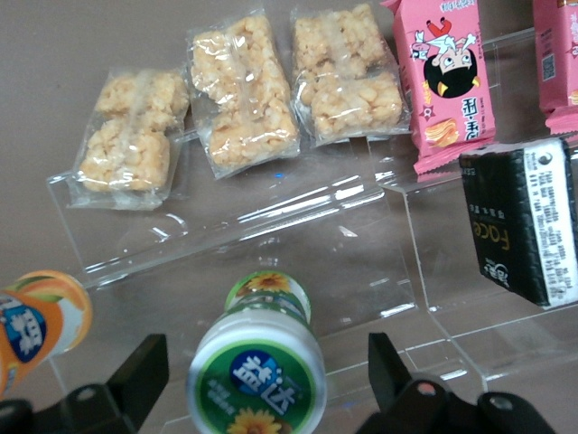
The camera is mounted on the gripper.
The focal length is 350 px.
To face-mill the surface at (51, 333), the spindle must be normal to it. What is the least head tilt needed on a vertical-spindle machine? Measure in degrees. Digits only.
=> 88
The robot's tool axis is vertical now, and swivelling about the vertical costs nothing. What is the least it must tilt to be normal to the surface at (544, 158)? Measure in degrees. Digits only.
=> 5
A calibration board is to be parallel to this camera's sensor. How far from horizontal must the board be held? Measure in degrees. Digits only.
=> 6
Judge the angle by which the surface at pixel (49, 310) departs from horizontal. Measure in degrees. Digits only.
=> 87
